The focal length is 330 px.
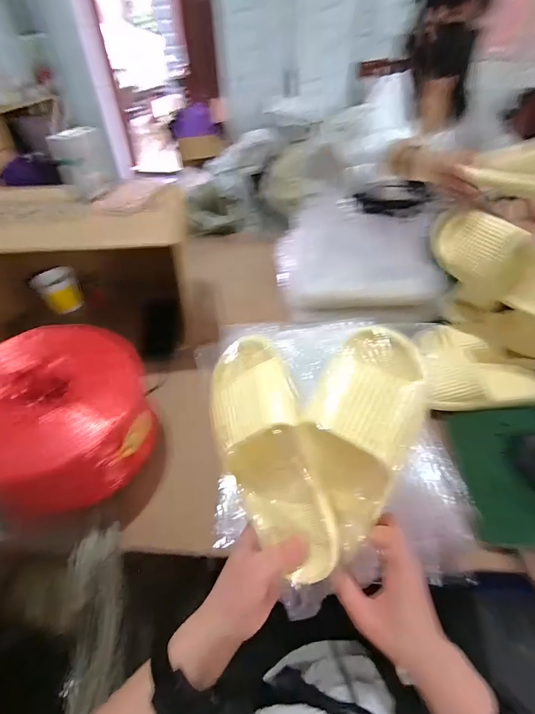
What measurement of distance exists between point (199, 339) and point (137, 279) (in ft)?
0.714

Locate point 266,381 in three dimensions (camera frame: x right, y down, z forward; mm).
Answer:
(-1, 27, 354)

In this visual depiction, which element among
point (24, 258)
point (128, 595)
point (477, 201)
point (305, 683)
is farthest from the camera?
point (24, 258)

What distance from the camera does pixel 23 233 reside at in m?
0.606

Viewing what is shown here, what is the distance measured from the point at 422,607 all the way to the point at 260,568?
0.166 meters

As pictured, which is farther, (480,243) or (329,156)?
(329,156)

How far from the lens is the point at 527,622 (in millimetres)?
994

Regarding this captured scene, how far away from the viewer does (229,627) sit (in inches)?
12.22

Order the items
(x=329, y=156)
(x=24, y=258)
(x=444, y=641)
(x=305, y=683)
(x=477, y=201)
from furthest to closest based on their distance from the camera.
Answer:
(x=329, y=156), (x=24, y=258), (x=477, y=201), (x=305, y=683), (x=444, y=641)

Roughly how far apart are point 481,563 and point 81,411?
1.924ft

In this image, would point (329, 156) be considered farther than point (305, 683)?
Yes

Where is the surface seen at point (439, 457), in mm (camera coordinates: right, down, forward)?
(261, 152, 500)

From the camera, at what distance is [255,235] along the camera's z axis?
1389 millimetres

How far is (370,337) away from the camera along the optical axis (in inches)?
14.28

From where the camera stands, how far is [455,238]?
0.594 metres

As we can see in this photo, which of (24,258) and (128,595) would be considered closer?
(128,595)

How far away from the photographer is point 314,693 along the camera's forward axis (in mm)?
390

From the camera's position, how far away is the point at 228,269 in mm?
1402

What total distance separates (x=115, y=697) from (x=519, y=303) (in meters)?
0.773

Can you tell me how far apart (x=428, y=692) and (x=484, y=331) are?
677 millimetres

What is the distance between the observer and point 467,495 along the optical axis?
467mm

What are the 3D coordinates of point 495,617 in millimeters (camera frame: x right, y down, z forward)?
(718, 820, 1039)

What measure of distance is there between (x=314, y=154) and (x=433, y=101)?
1.563 meters
